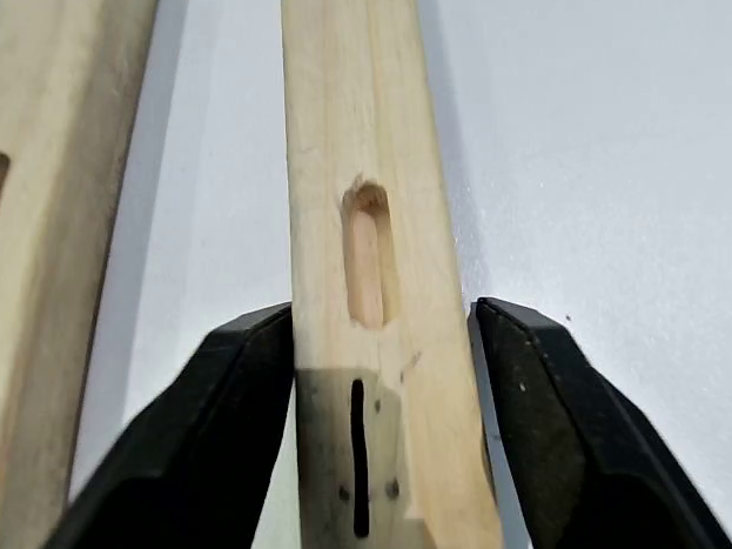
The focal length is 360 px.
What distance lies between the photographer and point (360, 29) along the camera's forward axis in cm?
10.9

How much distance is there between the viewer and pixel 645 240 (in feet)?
0.347

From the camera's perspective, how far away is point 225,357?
6.6 cm

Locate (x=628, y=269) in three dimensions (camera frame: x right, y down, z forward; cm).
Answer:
(7.8, -0.1, 10.4)

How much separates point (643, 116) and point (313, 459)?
146 mm

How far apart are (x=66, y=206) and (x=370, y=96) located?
0.099 metres

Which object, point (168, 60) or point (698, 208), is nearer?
point (698, 208)

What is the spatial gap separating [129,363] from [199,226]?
2.01 inches

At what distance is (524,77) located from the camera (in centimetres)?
12.9

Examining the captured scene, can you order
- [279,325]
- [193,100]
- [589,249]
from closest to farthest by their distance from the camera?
[279,325], [589,249], [193,100]

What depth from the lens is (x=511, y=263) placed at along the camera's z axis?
110 mm

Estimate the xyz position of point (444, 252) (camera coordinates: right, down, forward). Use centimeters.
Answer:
(1.9, -0.5, 8.6)

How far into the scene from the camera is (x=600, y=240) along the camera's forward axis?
0.108 metres

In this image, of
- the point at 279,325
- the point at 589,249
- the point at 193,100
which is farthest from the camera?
the point at 193,100

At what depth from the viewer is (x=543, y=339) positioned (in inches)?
2.63

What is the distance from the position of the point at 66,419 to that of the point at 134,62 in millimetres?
137

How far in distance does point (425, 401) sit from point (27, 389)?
4.16 inches

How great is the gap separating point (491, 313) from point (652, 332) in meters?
0.052

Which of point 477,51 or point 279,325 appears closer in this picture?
point 279,325

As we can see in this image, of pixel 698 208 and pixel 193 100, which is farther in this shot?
pixel 193 100

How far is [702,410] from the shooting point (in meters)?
0.089

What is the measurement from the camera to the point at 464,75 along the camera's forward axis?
5.22 inches

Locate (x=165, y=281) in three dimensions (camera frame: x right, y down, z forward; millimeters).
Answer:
(-69, 3, 126)
